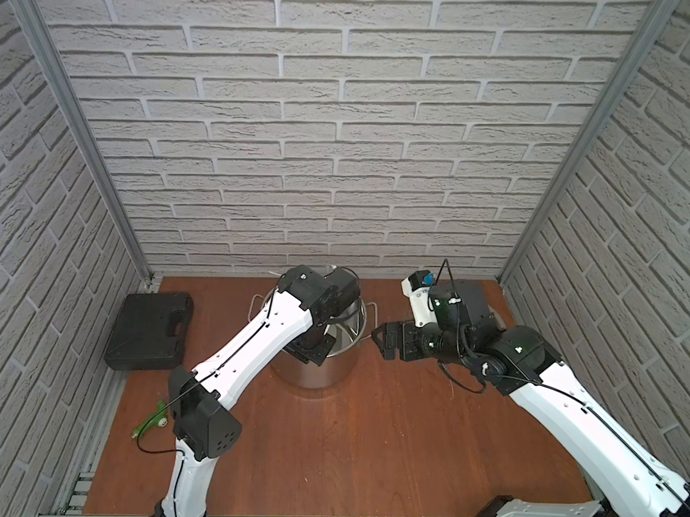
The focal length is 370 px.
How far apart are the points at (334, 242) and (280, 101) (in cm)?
43.5
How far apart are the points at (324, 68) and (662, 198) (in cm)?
71.1
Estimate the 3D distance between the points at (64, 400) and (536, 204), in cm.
131.5
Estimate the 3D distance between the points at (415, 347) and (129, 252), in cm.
93.1
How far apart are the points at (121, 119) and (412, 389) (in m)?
0.97
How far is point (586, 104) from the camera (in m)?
0.85
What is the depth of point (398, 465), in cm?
85.7
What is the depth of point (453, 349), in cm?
54.3
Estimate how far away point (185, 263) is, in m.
1.24
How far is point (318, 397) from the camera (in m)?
0.96
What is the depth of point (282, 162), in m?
0.97
